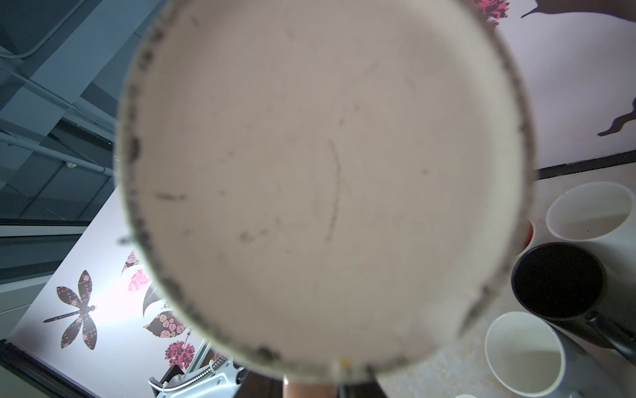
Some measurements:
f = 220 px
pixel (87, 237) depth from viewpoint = 70cm
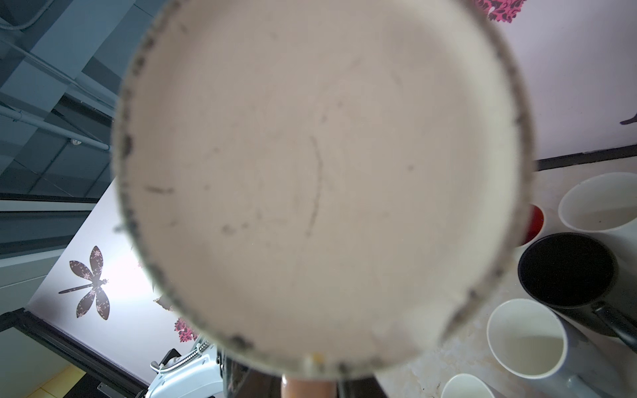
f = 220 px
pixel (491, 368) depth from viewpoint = 35cm
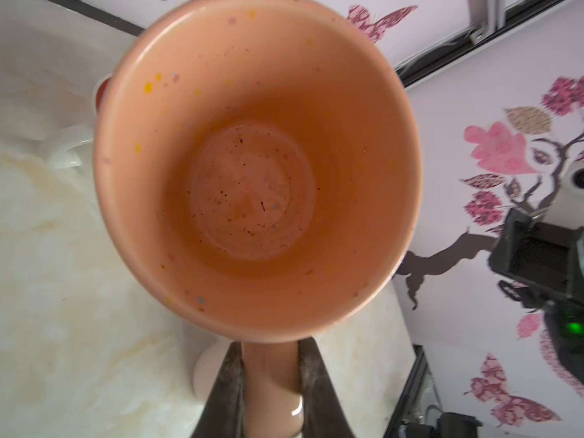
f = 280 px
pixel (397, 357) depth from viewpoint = 74cm
